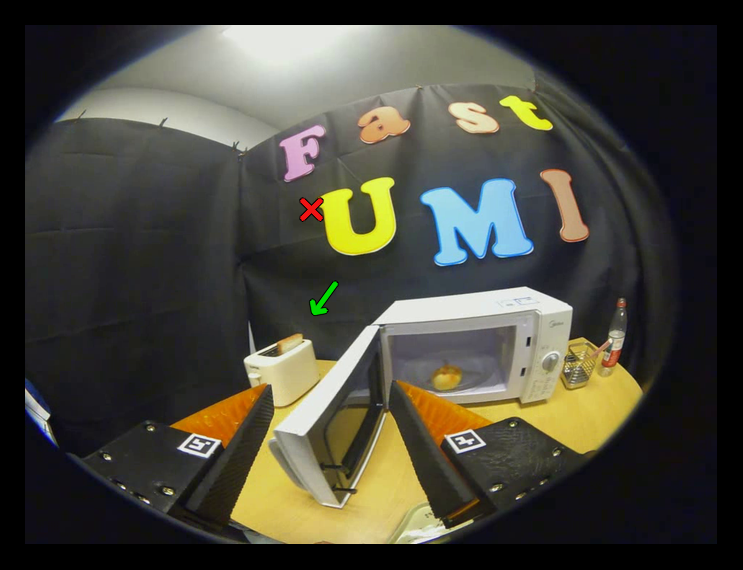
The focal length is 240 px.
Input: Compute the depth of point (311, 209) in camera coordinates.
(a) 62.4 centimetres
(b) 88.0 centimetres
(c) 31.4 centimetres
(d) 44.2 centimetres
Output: (b)
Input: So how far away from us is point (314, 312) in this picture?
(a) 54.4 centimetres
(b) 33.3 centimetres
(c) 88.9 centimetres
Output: (c)
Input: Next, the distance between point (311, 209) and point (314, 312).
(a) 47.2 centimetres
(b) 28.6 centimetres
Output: (a)
